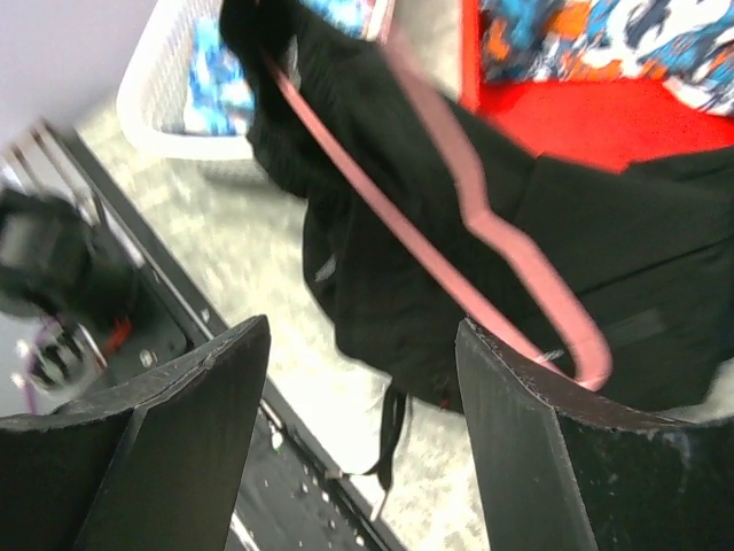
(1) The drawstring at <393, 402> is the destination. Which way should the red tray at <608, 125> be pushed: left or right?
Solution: left
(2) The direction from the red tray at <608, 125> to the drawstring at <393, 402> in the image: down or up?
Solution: down
